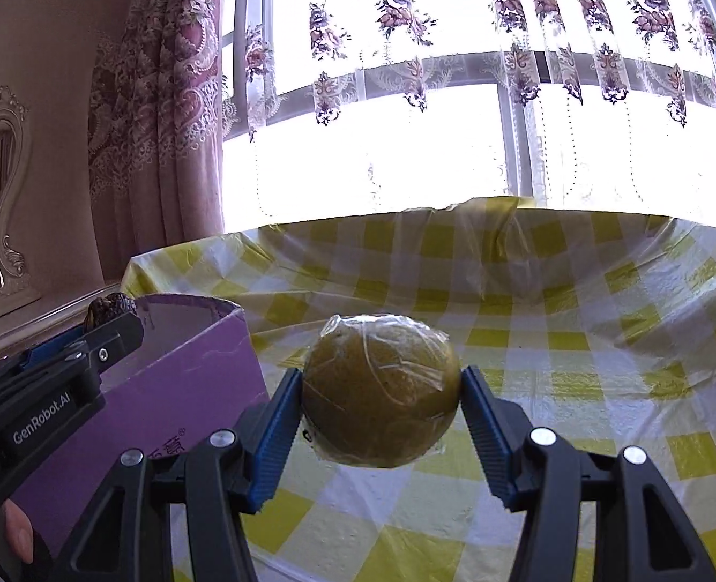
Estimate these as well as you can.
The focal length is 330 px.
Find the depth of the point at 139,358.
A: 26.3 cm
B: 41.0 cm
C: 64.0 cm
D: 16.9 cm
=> B
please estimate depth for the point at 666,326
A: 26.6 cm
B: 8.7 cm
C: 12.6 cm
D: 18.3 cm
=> A
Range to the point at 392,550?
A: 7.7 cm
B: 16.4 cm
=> B
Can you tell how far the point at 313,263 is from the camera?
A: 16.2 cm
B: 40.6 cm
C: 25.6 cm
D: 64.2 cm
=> D
